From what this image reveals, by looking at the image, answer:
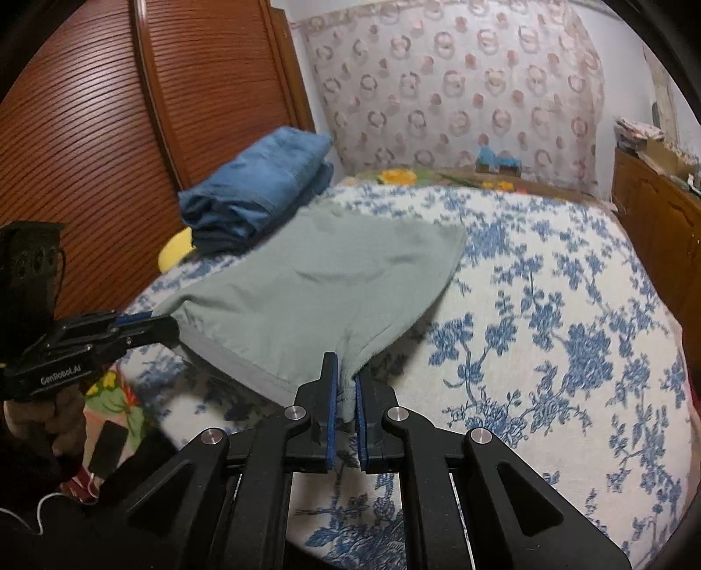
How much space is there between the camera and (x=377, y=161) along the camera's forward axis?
2.069 metres

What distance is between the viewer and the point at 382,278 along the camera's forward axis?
0.231 metres

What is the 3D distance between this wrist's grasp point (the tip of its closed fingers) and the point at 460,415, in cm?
7.8

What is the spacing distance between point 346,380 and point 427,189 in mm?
385

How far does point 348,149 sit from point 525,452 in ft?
7.871

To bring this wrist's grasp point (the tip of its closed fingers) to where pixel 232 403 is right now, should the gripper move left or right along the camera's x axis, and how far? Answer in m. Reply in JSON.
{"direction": "left", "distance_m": 0.084}

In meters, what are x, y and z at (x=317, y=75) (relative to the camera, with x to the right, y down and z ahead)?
(-0.220, -1.805, 1.723)

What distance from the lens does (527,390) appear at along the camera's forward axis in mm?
133

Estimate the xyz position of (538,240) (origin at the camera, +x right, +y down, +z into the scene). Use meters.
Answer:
(0.223, -0.058, 0.247)

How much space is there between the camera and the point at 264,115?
100.6 centimetres

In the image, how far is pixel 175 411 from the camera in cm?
17.4

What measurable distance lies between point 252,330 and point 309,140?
1.274 feet

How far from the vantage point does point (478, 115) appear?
1.444m

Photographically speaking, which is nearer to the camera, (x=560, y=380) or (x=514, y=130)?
(x=560, y=380)

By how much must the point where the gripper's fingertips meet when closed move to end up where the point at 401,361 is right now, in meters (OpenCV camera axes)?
(0.039, 0.012, 0.049)

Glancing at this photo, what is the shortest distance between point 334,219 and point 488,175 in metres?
1.273

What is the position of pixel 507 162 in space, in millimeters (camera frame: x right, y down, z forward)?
(1138, -891, 1468)

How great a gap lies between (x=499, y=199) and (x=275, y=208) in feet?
1.082

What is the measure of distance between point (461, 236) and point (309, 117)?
2.215m

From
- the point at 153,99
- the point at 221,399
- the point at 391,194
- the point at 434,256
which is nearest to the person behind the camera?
the point at 221,399

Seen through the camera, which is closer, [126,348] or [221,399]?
[126,348]

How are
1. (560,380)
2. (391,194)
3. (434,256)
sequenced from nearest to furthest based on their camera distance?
(560,380) → (434,256) → (391,194)

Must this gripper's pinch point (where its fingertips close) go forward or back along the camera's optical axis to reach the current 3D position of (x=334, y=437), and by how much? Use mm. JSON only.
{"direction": "back", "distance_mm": 58}

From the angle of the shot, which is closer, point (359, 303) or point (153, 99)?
point (359, 303)

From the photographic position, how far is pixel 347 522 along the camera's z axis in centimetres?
10.2

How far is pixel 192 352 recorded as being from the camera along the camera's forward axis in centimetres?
16.3

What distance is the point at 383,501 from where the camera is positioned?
0.109m
